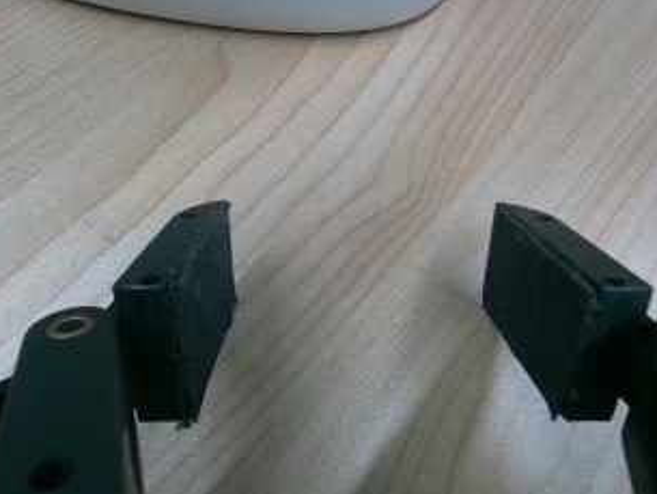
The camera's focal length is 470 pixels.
The camera is separated from the point at (197, 430) by 9.5 cm.
The point at (16, 70) and the point at (375, 188) are 11.0 cm apart.
A string stretched from the point at (145, 106) to the point at (395, 197) would measure 7.5 cm.
The estimated depth of the point at (505, 70) from the camera is 14.5 cm.
From the lens, the point at (16, 70) is about 13.6 cm away.
The camera is separated from the point at (375, 188) by 12.3 cm.
The distance of the point at (403, 165) from the point at (505, 70) is about 5.1 cm.
The camera's distance to the point at (395, 197) comes out to 12.2 cm.
